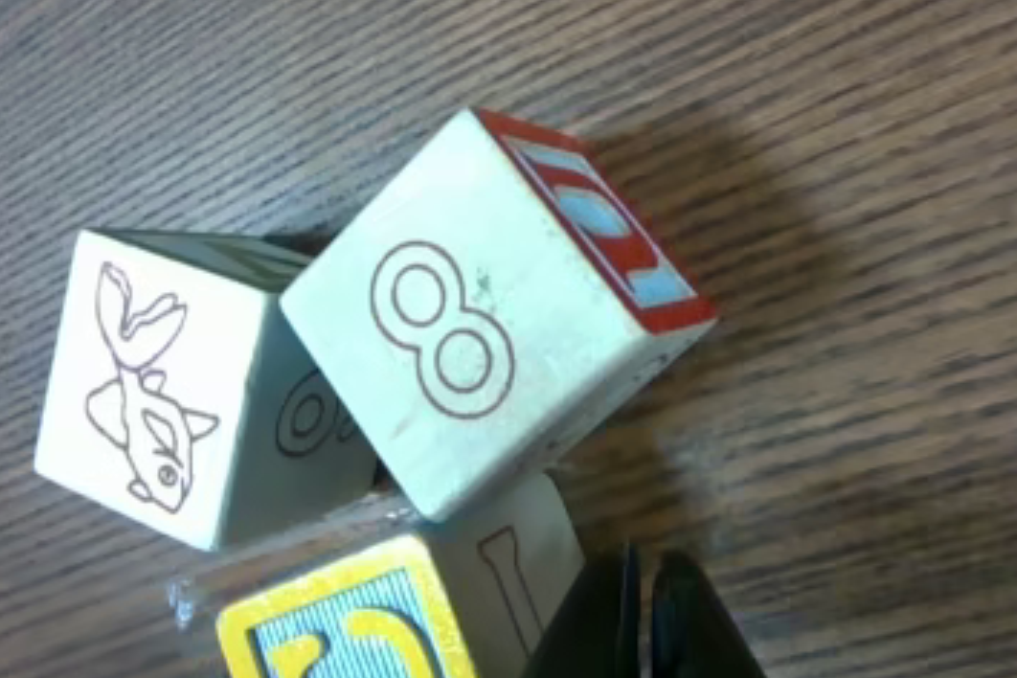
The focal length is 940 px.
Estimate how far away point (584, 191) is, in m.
0.102
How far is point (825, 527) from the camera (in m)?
0.108
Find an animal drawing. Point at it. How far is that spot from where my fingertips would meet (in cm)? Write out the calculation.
Where the fingertips would meet: pixel (640, 596), depth ≈ 9.5 cm
Animal drawing: pixel (145, 423), depth ≈ 10.4 cm
Ahead = object depth − fingertip depth = 10.4 − 9.5 = 0.9 cm
Right of the fingertips ≈ -5.6 cm
Down from the fingertips ≈ -1.6 cm
Total distance = √(ahead² + right² + down²) = √(0.9² + (-5.6)² + (-1.6)²) = 5.9 cm
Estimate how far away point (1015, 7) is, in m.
0.102
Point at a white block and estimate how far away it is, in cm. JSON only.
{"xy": [489, 308], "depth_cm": 8.9}
